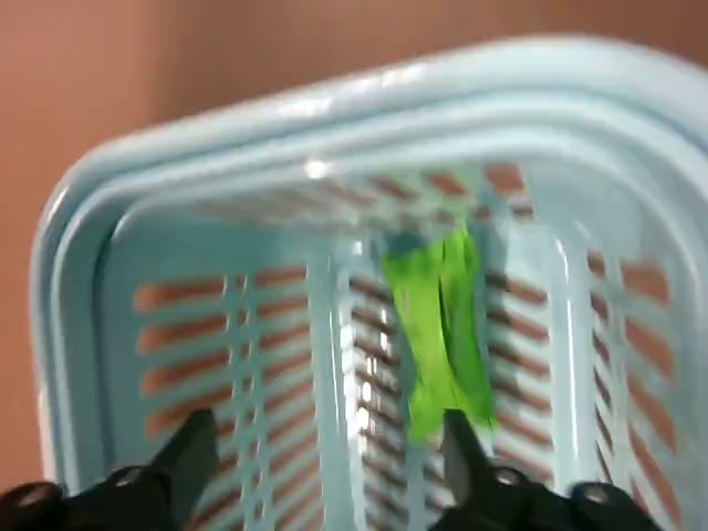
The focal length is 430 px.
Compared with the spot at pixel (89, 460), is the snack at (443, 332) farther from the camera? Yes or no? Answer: yes
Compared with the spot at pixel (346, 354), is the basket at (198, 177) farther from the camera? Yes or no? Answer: no
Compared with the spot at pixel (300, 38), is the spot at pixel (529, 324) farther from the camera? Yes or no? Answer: no
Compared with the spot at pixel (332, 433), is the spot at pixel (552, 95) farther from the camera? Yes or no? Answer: no
